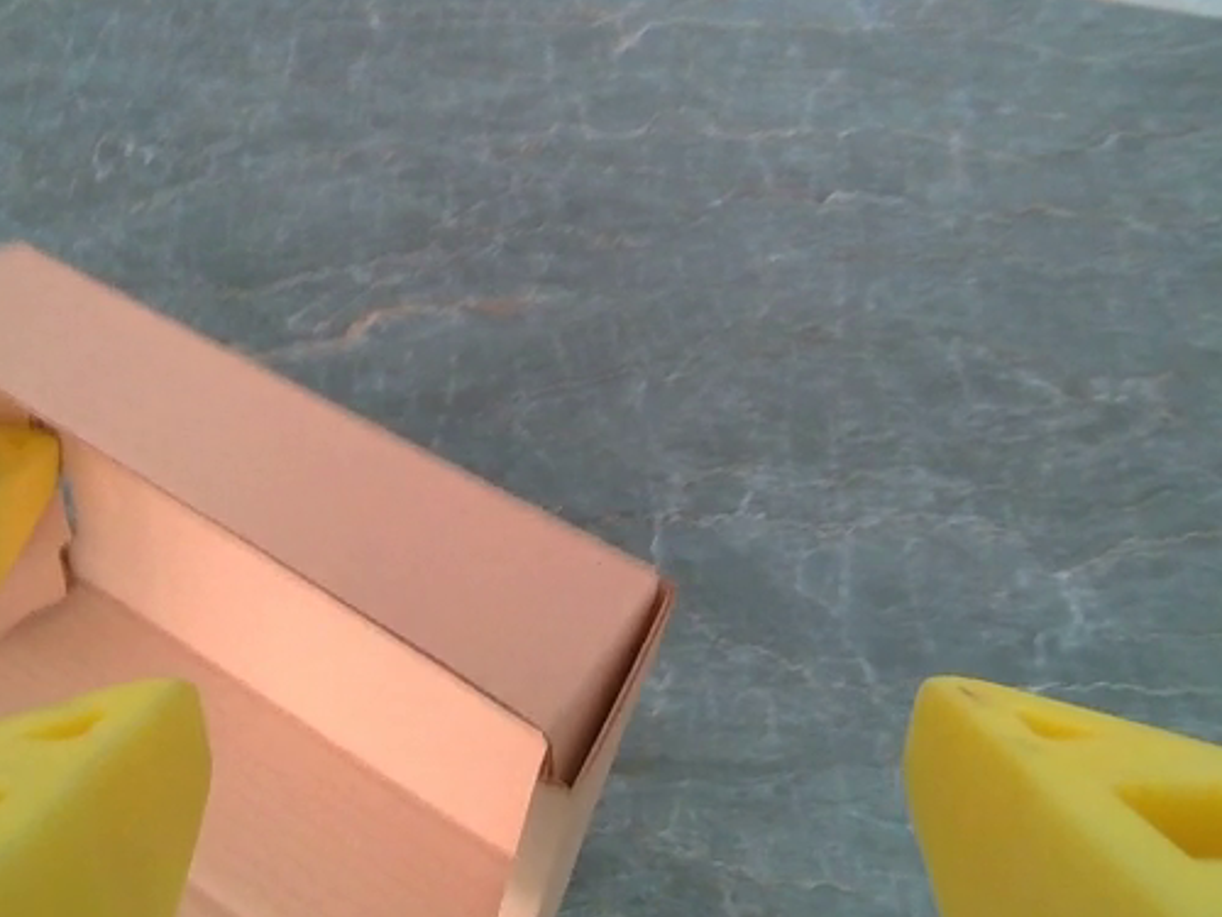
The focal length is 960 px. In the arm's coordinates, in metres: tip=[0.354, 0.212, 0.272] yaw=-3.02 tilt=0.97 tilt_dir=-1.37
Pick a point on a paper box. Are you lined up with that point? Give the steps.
Paper box: pixel (475, 632)
Going straight down, the gripper lands at: (591, 766)
Gap right in the picture ≈ -0.015 m
Gap up in the picture ≈ 0.018 m
Picture right, in the arm's axes = (cos(yaw), sin(yaw)) = (cos(-3.02), sin(-3.02)) = (-0.993, -0.121)
Picture up, in the arm's axes = (-sin(yaw), cos(yaw)) = (0.121, -0.993)
Move = gap right × picture right + gap up × picture up = -0.015 × (-0.993, -0.121) + 0.018 × (0.121, -0.993) = (0.017, -0.016) m
Goal = tip + move = (0.354, 0.212) + (0.017, -0.016) = (0.371, 0.196) m
Length of the move = √(0.017² + (-0.016)²) = 0.023 m
Lined up (within 0.02 m)? 0.023 ≥ 0.02, so no
